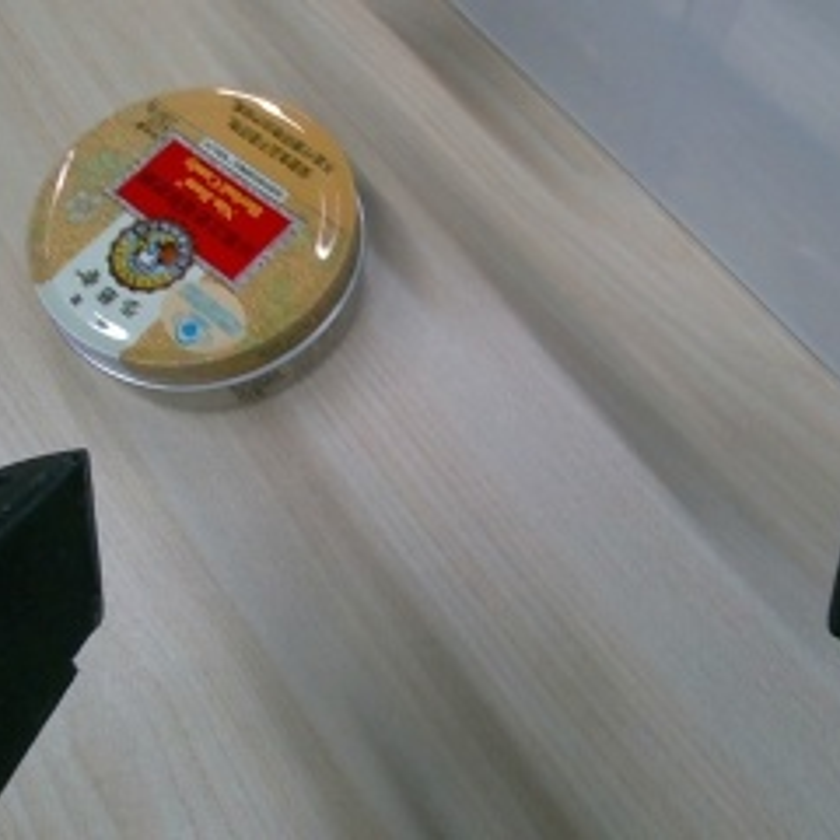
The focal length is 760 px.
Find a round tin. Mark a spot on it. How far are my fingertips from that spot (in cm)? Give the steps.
Where the fingertips would meet: pixel (447, 463), depth ~ 11.2 cm
Round tin: pixel (194, 232), depth ~ 15.8 cm
Ahead = object depth - fingertip depth = 15.8 - 11.2 = 4.6 cm
Right of the fingertips ~ -4.9 cm
Down from the fingertips ~ -4.5 cm
Total distance = sqrt(ahead**2 + right**2 + down**2) = sqrt(4.6**2 + (-4.9)**2 + (-4.5)**2) = 8.1 cm
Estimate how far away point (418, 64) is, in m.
0.200
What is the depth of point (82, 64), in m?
0.207
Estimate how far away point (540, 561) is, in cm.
15.3
